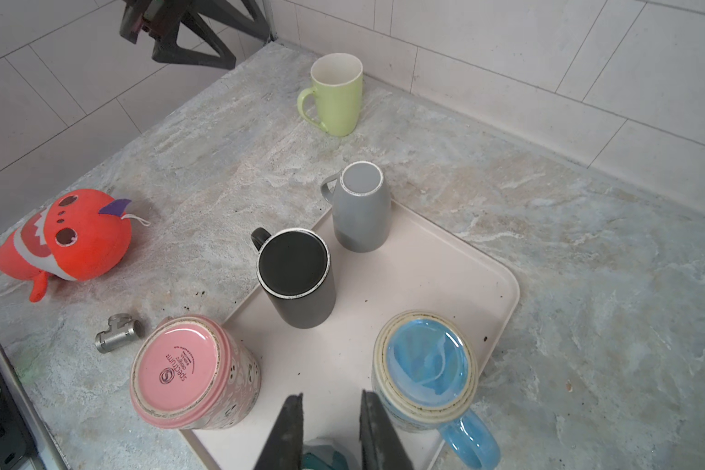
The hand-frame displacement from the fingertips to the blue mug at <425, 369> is 8 centimeters to the right, 11 centimeters down and 11 centimeters forward.
